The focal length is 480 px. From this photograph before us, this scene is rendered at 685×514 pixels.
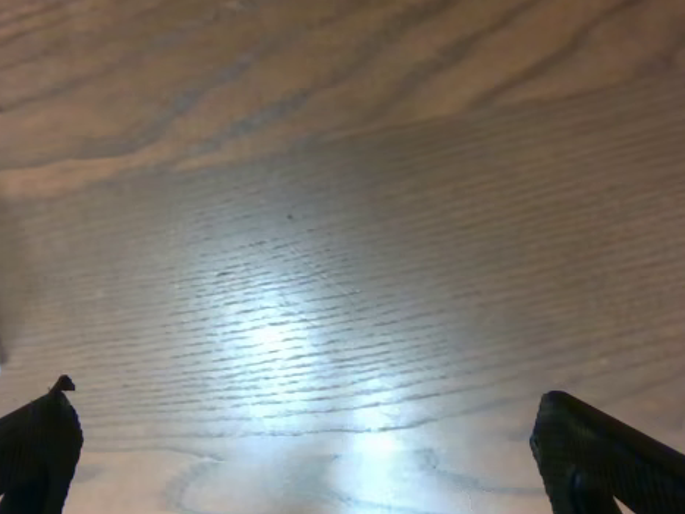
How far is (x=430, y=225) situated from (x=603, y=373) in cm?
11.8

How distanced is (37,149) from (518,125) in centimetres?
23.4

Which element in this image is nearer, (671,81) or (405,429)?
(671,81)

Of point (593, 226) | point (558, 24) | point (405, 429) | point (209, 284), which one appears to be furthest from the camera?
point (405, 429)

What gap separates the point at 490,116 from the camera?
212mm

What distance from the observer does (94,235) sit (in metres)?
0.246

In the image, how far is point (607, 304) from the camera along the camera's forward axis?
0.237 metres

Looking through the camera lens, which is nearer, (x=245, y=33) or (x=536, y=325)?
(x=245, y=33)

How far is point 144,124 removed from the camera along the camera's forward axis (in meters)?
0.224

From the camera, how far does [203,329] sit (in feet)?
0.856

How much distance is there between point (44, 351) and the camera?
27.6 centimetres

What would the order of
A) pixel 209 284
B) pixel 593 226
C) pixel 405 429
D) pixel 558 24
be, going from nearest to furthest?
pixel 558 24 < pixel 593 226 < pixel 209 284 < pixel 405 429

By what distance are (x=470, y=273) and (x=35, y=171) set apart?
0.229 m

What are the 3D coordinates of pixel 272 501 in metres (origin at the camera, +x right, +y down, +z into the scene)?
(-0.045, 0.157, 0.301)

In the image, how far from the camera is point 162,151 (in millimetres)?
228

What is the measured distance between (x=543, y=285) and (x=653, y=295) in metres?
0.049

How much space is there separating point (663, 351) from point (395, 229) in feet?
0.472

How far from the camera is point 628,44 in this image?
0.651 ft

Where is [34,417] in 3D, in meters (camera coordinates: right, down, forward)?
(-0.053, 0.028, 0.078)

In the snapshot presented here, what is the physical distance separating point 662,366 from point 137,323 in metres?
0.275

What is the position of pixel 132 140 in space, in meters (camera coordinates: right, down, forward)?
(-0.104, -0.058, 0.227)

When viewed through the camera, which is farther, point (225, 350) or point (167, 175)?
point (225, 350)

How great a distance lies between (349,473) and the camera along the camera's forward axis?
28.7 centimetres
